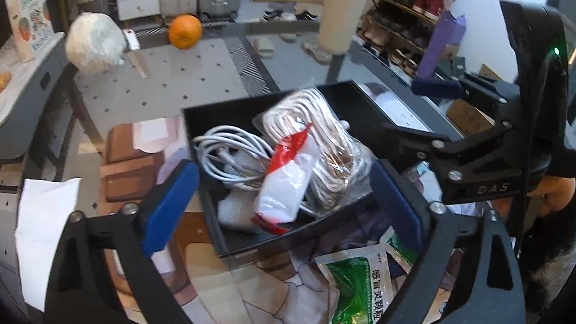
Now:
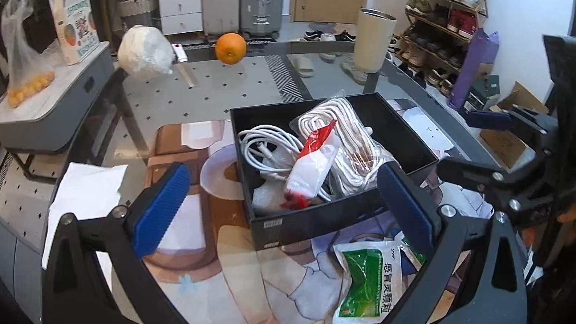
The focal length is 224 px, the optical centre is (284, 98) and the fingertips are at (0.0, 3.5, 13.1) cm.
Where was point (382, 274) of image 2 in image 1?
[371, 281]
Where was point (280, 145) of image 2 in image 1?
[243, 149]
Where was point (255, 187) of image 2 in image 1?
[219, 200]
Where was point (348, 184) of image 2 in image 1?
[326, 190]
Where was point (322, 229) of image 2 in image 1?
[300, 240]
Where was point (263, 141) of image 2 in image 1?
[224, 146]
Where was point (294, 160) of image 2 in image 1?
[263, 169]
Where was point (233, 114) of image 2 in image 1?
[186, 115]
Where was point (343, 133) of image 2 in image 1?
[317, 131]
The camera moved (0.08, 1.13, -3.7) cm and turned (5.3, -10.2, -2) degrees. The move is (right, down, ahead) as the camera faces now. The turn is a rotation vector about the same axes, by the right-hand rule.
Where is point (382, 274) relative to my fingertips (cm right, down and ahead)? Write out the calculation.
Match in image 1: (371, 281)
Lens distortion: too large to triangulate
Estimated depth ~ 13.6 cm
Right of the camera ~ 8.6 cm
Down from the camera ~ 15.4 cm
Offset = (right, down, depth) - fingertips = (8.6, 15.4, 13.6) - (0.0, 3.5, 13.1) = (8.6, 11.9, 0.5) cm
Between the fingers? no
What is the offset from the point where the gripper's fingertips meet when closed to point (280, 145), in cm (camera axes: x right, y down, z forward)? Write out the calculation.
Match in image 1: (243, 149)
Lens distortion: small
Without the rotation = (243, 149) rotated by (-5.3, 10.2, 2) degrees = (281, 169)
Shift in y = 169 - 145 = 24 px
Pixels from centre = 169 - 98 = 71 px
Depth = (focal length * move down - pixels from centre * move ahead) / shift = (224 * 1.13 - 71 * (-3.7)) / 24 = (253.12 - (-262.7)) / 24 = 515.82 / 24 = 21.5 cm
Right of the camera = (x - centre x) * depth / focal length = (280 - 284) * 21.5 / 224 = -0.4 cm
Down from the camera = (y - centre y) * depth / focal length = (145 - 98) * 21.5 / 224 = 4.5 cm
Offset = (right, down, depth) - fingertips = (-0.4, 4.5, 21.5) - (0.0, 3.5, 13.1) = (-0.4, 1.0, 8.4) cm
Between the fingers? no
